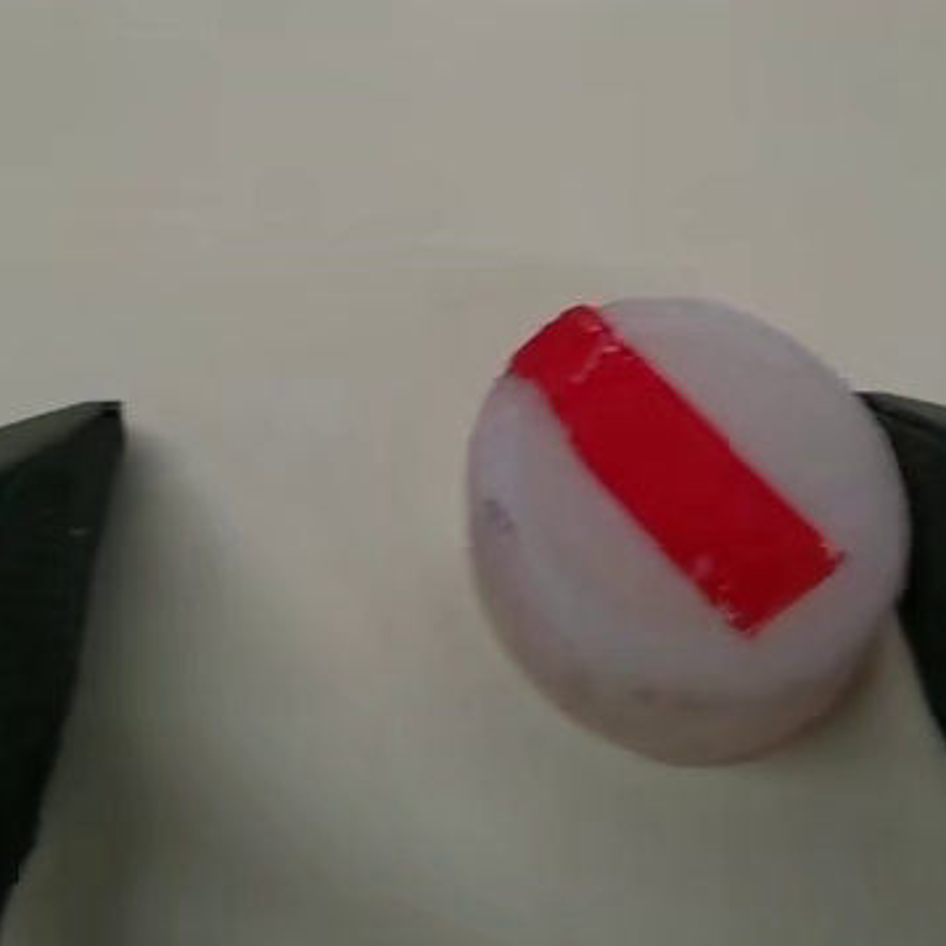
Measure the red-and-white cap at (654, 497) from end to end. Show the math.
True size ≈ 3.5 cm
Endpoints: (514, 357), (845, 688)
Apparent size = √((845 - 514)² + (688 - 357)²) = 468 px
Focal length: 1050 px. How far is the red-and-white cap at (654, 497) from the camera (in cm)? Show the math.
Depth = focal length · true size / apparent size = 1050 · 3.5 / 468 = 7.9 cm
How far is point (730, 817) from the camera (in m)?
0.085
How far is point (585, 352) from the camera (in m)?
0.084
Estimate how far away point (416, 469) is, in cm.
10.1
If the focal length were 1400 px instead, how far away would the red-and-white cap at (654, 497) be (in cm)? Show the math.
Depth = focal length · true size / apparent size = 1400 · 3.5 / 468 = 10.5 cm
